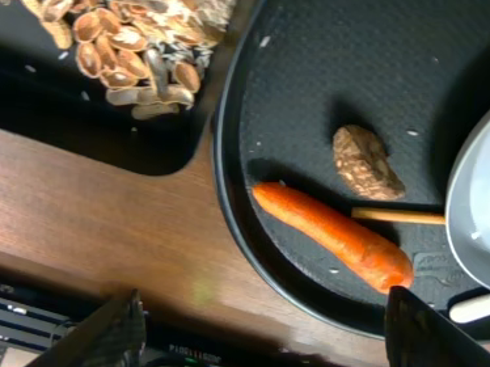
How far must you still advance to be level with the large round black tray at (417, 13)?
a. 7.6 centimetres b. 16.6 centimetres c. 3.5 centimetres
b
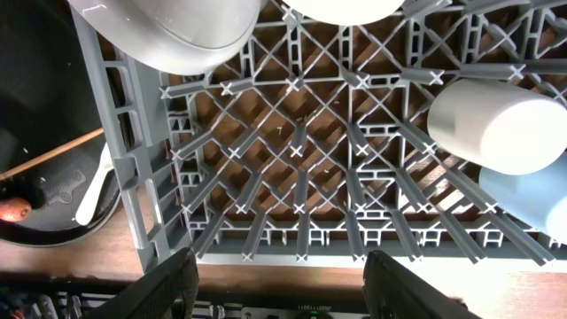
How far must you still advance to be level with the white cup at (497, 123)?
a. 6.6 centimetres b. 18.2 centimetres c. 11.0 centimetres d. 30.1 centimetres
c
